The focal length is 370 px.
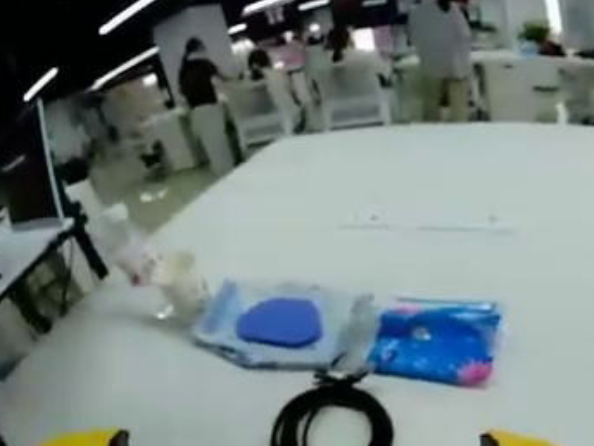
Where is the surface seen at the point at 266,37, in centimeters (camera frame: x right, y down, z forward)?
(-29.7, -188.4, 336.1)

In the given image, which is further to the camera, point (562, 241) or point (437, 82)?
point (437, 82)

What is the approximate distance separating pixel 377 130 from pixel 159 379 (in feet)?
3.08

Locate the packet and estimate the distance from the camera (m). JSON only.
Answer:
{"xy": [278, 324], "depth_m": 0.421}

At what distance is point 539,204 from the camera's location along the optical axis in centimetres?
52.2

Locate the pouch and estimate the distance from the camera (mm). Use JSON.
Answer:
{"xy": [437, 343], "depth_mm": 335}

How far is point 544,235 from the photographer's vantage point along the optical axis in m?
0.45

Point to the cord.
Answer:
(332, 436)

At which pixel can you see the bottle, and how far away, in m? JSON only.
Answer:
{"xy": [126, 246], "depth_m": 0.463}

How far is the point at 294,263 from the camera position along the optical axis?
0.55 metres

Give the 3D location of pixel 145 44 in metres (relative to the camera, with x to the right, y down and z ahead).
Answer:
(-2.081, -2.559, 4.401)

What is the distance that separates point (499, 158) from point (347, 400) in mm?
654

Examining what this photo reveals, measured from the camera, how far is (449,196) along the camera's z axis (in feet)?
2.03

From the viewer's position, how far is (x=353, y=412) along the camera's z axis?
303mm

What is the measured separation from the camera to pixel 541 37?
101.98 inches

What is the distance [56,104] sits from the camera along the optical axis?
4077 mm

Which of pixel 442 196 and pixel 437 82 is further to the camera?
pixel 437 82

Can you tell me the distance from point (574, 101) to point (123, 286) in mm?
3592

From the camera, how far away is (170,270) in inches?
18.67

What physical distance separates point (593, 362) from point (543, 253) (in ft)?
0.63

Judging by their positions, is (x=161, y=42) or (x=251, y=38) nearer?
(x=251, y=38)
